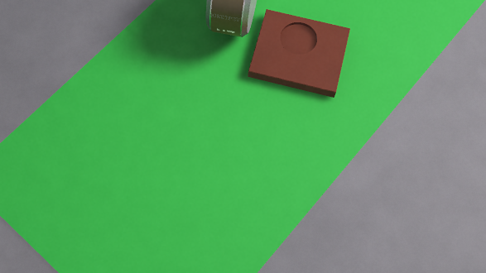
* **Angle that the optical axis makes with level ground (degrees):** 68
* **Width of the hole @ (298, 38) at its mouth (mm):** 32
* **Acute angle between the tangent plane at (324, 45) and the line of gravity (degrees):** 90
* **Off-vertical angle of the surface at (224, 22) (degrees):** 7
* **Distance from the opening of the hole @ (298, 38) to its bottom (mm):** 3
